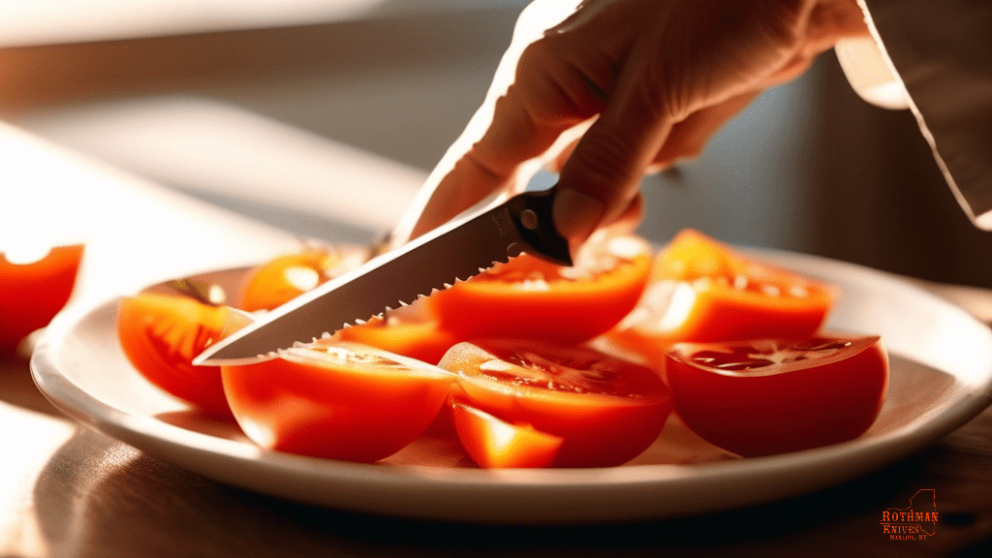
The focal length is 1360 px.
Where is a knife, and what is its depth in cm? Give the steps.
Location: (402, 276)
Edges: (194, 362), (550, 213)
Size in pixels = √((550 - 194)² + (362 - 213)²) = 386 px
Physical size ≈ 12.2 cm
Distance = focal length × physical size / size in pixels = 1360 × 12.2 / 386 = 43.0 cm
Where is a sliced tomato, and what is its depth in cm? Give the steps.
Location: (565, 395)
Edges: (442, 359), (662, 425)
Size in pixels = √((662 - 442)² + (425 - 359)²) = 230 px
Physical size ≈ 6.8 cm
Distance = focal length × physical size / size in pixels = 1360 × 6.8 / 230 = 40.2 cm
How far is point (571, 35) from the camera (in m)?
0.493
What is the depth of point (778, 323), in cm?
50.9
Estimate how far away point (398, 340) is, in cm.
47.6
